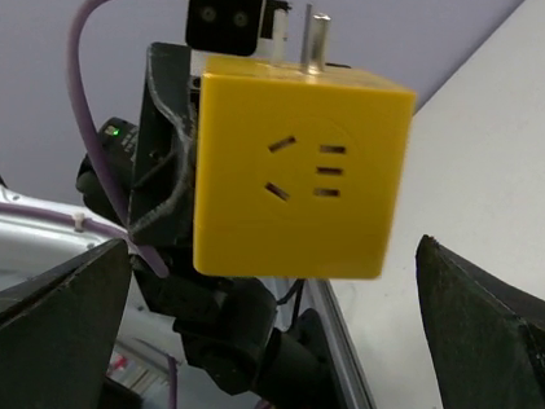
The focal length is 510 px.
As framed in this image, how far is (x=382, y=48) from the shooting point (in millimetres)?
686

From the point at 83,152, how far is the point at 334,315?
0.399 m

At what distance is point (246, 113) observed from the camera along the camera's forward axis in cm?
13.5

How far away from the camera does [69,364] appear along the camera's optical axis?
0.113 meters

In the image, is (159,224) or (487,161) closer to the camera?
(159,224)

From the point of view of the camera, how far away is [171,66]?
0.241 m

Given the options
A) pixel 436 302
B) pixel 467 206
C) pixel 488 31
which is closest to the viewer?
pixel 436 302

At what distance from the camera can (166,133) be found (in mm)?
239

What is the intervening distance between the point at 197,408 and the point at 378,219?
23.54 inches

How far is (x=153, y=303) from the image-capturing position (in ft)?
1.289

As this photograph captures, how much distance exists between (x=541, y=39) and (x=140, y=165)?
0.536 metres

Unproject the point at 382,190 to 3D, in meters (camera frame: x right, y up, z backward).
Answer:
(0.032, 0.004, -0.145)

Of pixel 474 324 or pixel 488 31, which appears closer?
pixel 474 324

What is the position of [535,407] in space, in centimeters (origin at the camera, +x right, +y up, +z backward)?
(4.0, -3.1, -7.7)

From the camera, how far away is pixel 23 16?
24.54 inches

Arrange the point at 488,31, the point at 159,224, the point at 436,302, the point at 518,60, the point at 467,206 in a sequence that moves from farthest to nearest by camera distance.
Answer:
the point at 488,31
the point at 518,60
the point at 467,206
the point at 159,224
the point at 436,302

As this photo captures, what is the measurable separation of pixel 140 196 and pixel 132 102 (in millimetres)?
487

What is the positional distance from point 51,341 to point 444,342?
0.088 m

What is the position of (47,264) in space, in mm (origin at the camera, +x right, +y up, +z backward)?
(-181, -48, -414)

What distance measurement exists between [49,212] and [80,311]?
327mm

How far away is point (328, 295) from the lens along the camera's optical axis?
598mm

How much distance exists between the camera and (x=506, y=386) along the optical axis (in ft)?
0.286

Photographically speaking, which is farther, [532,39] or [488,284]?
[532,39]
